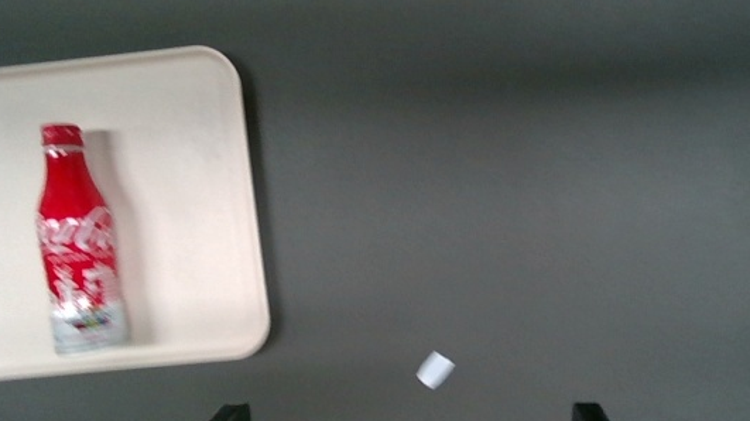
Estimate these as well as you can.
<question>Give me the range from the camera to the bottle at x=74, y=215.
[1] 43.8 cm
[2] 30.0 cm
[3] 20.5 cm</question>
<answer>1</answer>
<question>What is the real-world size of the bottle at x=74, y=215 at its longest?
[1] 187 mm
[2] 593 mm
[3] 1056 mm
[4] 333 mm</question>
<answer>1</answer>
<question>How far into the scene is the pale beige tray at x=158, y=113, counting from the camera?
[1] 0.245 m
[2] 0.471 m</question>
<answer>2</answer>
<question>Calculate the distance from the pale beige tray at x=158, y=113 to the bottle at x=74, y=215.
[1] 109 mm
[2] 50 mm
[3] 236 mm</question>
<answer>1</answer>
